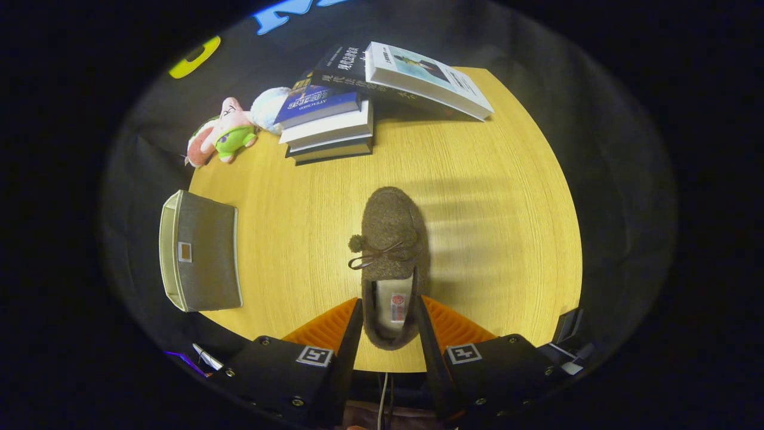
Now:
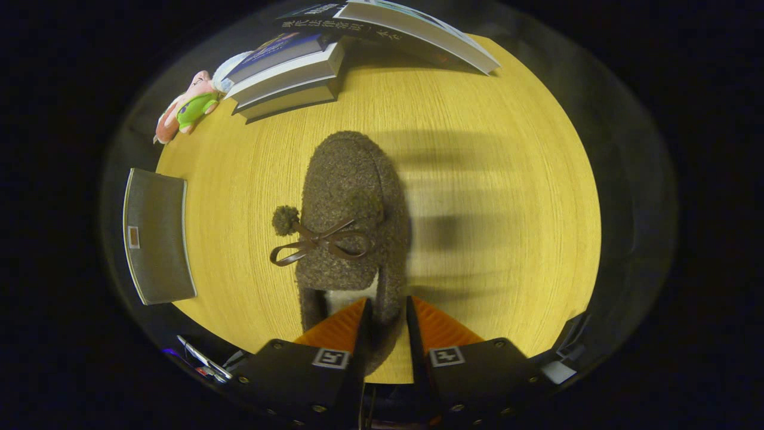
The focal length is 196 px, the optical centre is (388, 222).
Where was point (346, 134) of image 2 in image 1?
[389, 189]
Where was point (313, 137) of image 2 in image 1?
[358, 184]
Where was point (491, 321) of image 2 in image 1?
[491, 311]
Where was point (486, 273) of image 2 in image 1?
[483, 276]
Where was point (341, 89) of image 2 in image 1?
[374, 143]
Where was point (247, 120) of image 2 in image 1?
[296, 162]
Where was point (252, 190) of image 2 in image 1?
[311, 221]
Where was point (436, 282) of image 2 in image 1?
[448, 283]
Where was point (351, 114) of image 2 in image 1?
[385, 167]
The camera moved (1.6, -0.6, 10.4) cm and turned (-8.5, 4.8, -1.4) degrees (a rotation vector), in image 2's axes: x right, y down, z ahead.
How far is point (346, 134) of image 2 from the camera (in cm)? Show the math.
Same point in image 1: (389, 189)
Lens distortion: too large to triangulate
Depth by eye ≈ 14.0 cm
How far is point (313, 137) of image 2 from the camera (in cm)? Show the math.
Same point in image 1: (358, 184)
Lens distortion: too large to triangulate
Depth by eye ≈ 20.8 cm
